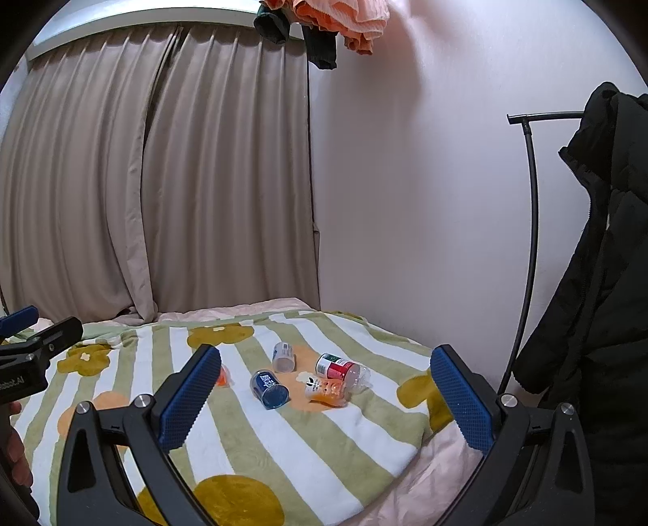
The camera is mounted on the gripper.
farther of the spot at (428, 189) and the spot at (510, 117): spot at (428, 189)
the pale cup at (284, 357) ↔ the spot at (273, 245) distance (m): 0.915
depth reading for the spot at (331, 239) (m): 1.344
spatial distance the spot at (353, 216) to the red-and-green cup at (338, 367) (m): 0.790
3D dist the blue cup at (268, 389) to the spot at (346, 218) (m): 0.922
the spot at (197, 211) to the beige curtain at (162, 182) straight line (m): 0.260
